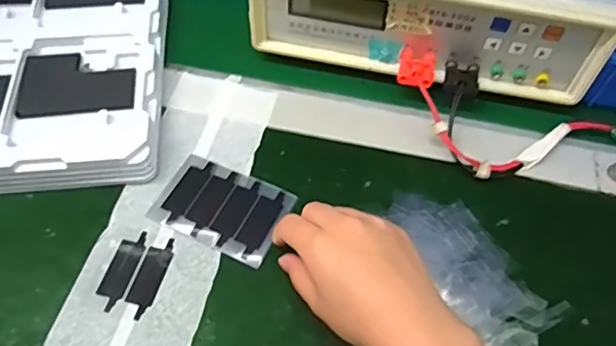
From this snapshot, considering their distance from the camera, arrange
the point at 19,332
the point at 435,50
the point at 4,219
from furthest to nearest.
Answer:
the point at 435,50 > the point at 4,219 > the point at 19,332

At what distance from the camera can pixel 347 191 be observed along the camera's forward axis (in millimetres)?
421

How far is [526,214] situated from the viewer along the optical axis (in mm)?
414

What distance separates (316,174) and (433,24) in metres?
0.152

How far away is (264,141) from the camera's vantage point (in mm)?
445

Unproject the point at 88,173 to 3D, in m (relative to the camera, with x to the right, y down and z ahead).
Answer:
(-0.163, 0.000, 0.398)

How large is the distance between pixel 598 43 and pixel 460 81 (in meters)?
0.104

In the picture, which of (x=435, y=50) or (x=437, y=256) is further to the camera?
(x=435, y=50)

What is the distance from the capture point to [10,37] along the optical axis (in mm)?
462

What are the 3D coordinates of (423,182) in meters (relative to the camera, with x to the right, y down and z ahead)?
(0.091, 0.008, 0.426)

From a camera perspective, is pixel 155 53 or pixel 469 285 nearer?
pixel 469 285

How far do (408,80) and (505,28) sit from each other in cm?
8.4

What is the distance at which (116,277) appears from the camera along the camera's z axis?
1.223ft

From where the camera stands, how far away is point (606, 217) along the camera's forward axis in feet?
1.351

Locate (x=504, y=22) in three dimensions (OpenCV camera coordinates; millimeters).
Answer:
(152, -117, 417)

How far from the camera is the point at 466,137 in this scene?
44.6 centimetres

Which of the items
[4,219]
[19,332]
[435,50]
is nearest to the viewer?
[19,332]

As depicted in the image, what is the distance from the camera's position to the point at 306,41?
47.2 cm

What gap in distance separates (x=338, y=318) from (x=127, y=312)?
5.79 inches

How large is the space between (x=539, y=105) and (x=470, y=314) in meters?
0.208

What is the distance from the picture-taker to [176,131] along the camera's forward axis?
0.445m

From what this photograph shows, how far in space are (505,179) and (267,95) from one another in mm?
210

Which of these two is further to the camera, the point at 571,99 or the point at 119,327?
the point at 571,99
